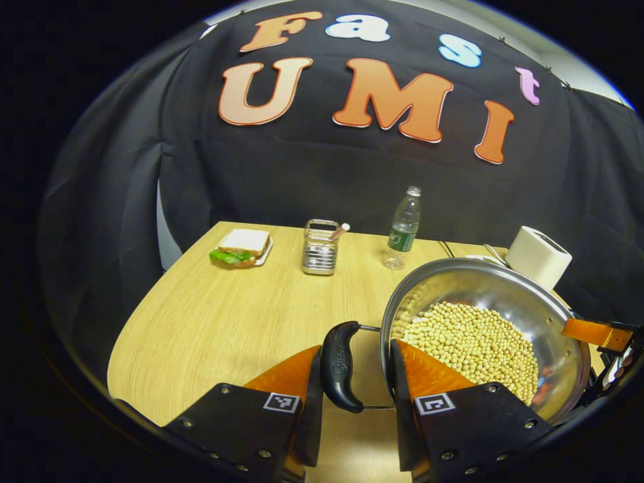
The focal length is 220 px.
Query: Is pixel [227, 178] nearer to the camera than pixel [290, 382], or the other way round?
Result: pixel [290, 382]
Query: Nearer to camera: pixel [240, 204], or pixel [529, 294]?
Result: pixel [529, 294]
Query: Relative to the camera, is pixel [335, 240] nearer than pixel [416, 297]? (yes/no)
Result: no
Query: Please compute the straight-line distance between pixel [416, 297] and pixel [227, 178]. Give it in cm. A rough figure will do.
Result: 74 cm
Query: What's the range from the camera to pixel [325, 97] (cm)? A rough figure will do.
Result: 52 cm
